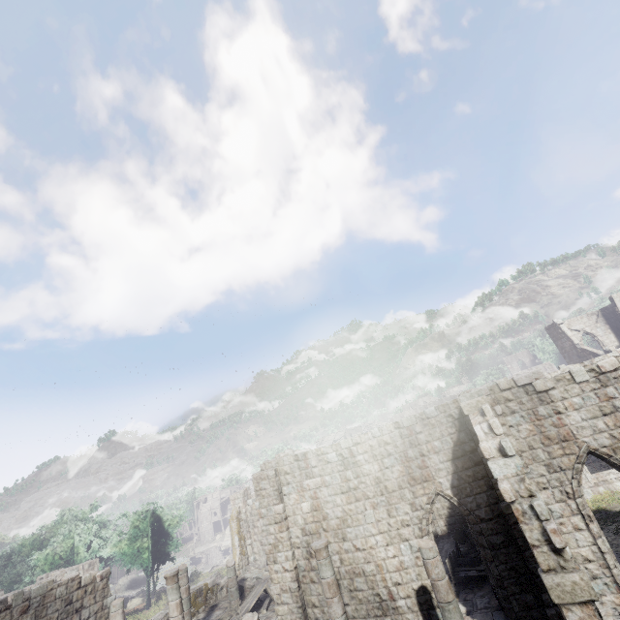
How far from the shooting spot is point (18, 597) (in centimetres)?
1282

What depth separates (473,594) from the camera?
12305 mm

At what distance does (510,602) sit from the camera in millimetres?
10148

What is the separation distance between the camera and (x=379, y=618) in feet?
38.2

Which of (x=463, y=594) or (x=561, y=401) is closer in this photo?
(x=561, y=401)

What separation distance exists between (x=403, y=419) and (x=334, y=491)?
439 centimetres

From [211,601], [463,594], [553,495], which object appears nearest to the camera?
[553,495]

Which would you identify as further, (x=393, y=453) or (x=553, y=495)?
(x=393, y=453)

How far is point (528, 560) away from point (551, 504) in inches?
76.0

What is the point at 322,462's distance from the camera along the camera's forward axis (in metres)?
14.1

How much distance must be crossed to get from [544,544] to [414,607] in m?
7.62

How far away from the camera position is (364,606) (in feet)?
39.1

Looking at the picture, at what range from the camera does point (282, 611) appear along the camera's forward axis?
42.3 ft

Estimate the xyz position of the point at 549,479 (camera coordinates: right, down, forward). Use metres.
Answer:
(8.18, 5.76, 10.57)

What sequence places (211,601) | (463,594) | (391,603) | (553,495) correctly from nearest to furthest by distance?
(553,495) < (391,603) < (463,594) < (211,601)

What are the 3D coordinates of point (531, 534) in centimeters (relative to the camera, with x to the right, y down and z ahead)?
(481, 488, 674)

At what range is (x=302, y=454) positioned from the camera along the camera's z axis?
47.7ft

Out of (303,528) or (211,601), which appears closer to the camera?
(303,528)

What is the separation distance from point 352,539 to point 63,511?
159ft

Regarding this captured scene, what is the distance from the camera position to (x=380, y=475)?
42.5ft

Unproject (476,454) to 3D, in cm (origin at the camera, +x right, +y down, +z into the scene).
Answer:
(625, 545, 1166)

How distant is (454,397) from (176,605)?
53.4 metres

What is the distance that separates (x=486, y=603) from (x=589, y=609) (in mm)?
7713
